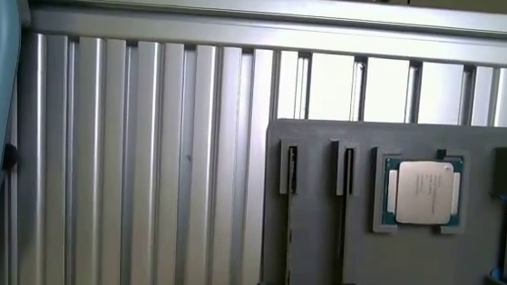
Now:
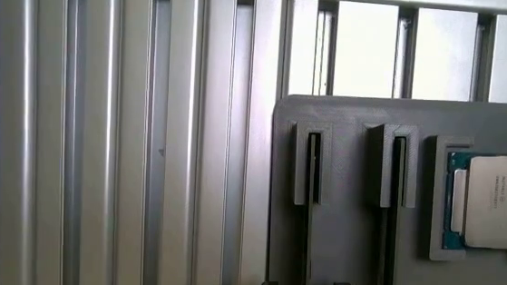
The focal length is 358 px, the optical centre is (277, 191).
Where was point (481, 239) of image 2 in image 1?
[407, 217]
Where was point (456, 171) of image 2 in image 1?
[390, 171]
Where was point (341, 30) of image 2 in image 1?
[314, 73]
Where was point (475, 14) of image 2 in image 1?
[407, 61]
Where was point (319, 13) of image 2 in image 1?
[299, 60]
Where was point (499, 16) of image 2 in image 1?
[424, 63]
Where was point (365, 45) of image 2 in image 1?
[331, 83]
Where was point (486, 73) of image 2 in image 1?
[416, 102]
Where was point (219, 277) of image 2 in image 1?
[230, 244]
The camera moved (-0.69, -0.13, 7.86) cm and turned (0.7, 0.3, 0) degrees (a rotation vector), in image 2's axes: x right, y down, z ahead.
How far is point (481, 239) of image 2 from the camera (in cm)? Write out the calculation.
Match in image 1: (407, 217)
Lens distortion: small
With the camera's turn undone = (407, 217) rotated by (-0.7, -0.3, 0) degrees = (405, 221)
Shift in x = 405 - 481 = -76 px
Pixels from centre = 405 - 277 = 128 px
Depth = (focal length * move right - pixels from centre * move ahead) / shift = (358 * (-0.69) - 128 * 7.86) / (-76) = (-247.02 - 1006.08) / (-76) = -1253.1 / (-76) = 16.5 cm
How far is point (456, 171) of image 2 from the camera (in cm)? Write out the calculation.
Match in image 1: (390, 171)
Lens distortion: small
With the camera's turn undone = (390, 171) rotated by (-0.7, -0.3, 0) degrees = (388, 175)
Shift in x = 388 - 456 = -68 px
Pixels from centre = 388 - 277 = 111 px
Depth = (focal length * move right - pixels from centre * move ahead) / shift = (358 * (-0.69) - 111 * 7.86) / (-68) = (-247.02 - 872.46) / (-68) = -1119.48 / (-68) = 16.5 cm
